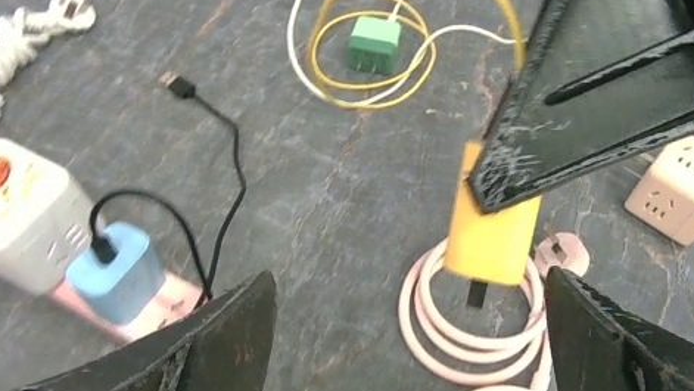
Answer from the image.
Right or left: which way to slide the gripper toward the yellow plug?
right
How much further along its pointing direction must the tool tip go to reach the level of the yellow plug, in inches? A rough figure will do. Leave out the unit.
1
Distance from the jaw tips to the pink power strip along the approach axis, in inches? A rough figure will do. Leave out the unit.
4
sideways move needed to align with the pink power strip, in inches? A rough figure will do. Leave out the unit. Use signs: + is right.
-6
